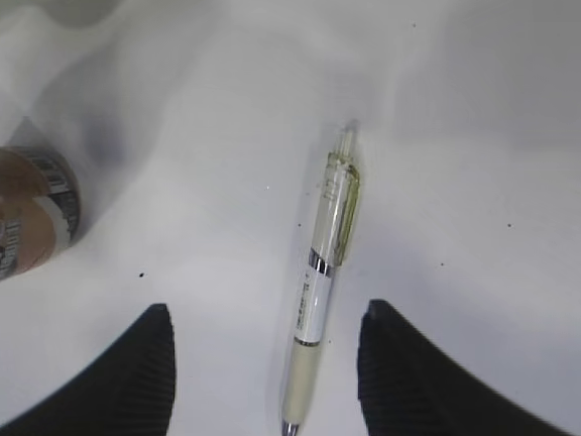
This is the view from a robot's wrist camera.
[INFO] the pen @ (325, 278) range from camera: 0.216 m
